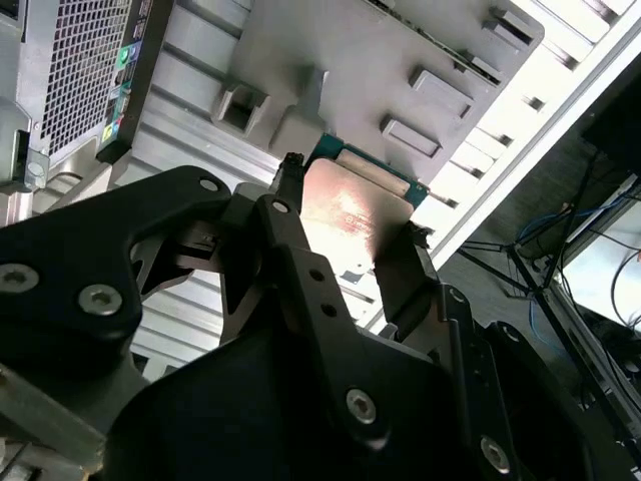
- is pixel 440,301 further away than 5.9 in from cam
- nope
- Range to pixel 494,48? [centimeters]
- around 32.5 cm
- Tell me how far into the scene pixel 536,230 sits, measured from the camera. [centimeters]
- around 131.1 cm
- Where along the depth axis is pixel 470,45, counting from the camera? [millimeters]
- around 324 mm
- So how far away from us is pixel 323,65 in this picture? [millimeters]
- around 338 mm
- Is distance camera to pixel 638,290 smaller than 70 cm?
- nope
